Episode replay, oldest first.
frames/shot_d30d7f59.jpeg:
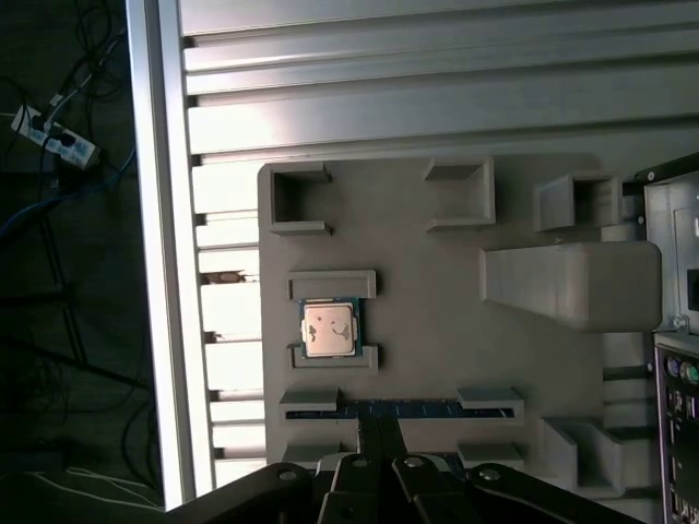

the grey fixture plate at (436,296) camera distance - 10.9 inches
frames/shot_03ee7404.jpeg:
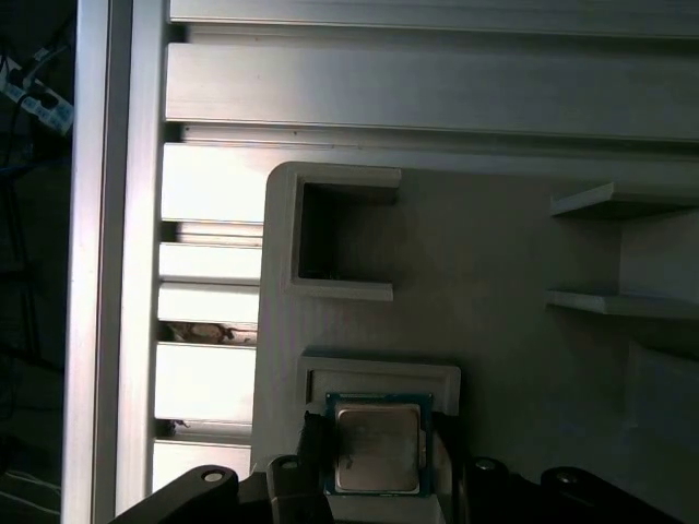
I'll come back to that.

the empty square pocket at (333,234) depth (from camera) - 6.4 inches
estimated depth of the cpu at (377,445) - 5.9 inches
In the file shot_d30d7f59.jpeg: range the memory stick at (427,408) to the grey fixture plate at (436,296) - 2.8 inches
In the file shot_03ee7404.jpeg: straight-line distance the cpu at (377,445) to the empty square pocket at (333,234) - 3.1 inches
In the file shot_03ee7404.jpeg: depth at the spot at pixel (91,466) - 6.8 inches
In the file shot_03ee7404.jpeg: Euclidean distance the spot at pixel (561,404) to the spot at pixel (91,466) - 7.3 inches
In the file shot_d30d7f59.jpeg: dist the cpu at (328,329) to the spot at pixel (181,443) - 5.3 inches
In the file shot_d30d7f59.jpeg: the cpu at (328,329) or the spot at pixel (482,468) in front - The spot at pixel (482,468)
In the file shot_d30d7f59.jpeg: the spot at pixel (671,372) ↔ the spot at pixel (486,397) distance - 4.3 inches
